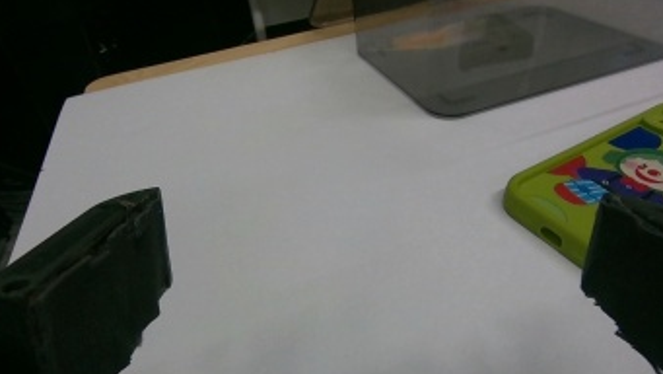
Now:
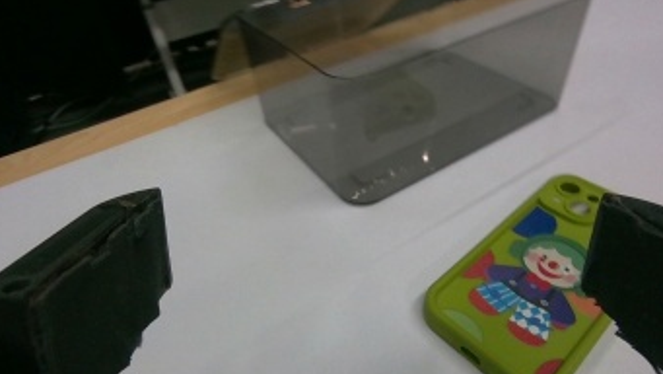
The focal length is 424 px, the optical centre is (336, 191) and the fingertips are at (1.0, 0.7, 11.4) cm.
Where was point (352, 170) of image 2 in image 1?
[441, 91]
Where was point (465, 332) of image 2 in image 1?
[549, 212]
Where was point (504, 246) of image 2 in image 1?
[598, 154]
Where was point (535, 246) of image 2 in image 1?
[634, 157]
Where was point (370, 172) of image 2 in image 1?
[459, 94]
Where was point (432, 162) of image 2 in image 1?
[525, 90]
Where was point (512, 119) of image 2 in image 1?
[618, 62]
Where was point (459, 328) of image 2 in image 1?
[543, 209]
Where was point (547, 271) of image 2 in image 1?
[646, 177]
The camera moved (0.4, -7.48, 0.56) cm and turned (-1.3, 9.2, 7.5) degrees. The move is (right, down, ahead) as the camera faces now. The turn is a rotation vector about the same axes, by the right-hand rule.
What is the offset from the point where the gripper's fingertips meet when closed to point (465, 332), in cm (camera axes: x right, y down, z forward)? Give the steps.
Same point in image 1: (549, 212)
Lens distortion: small
Without the rotation = (549, 212) rotated by (1.3, -9.2, -7.5) degrees = (470, 179)
Shift in y = 179 - 332 = -153 px
Pixels from centre = 179 - 191 = -12 px
Depth = (focal length * move down - pixels from centre * move ahead) / shift = (424 * (-7.48) - (-12) * 0.56) / (-153) = (-3171.52 - (-6.72)) / (-153) = -3164.8 / (-153) = 20.7 cm
Right of the camera = (x - centre x) * depth / focal length = (465 - 336) * 20.7 / 424 = 6.3 cm
Down from the camera = (y - centre y) * depth / focal length = (332 - 191) * 20.7 / 424 = 6.9 cm
Offset = (right, down, depth) - fingertips = (6.3, 6.9, 20.7) - (1.0, 0.7, 11.4) = (5.3, 6.2, 9.3) cm
Would the fingertips close on that exact spot? no
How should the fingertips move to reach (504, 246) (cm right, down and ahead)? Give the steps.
Same point in image 1: (598, 154)
Lens distortion: small
Without the rotation = (598, 154) rotated by (1.3, -9.2, -7.5) degrees = (506, 120)
Shift in y = 120 - 246 = -126 px
Pixels from centre = 120 - 191 = -71 px
Depth = (focal length * move down - pixels from centre * move ahead) / shift = (424 * (-7.48) - (-71) * 0.56) / (-126) = (-3171.52 - (-39.76)) / (-126) = -3131.76 / (-126) = 24.9 cm
Right of the camera = (x - centre x) * depth / focal length = (504 - 336) * 24.9 / 424 = 9.9 cm
Down from the camera = (y - centre y) * depth / focal length = (246 - 191) * 24.9 / 424 = 3.2 cm
Offset = (right, down, depth) - fingertips = (9.9, 3.2, 24.9) - (1.0, 0.7, 11.4) = (8.9, 2.5, 13.5) cm
Would the fingertips close on that exact spot? no
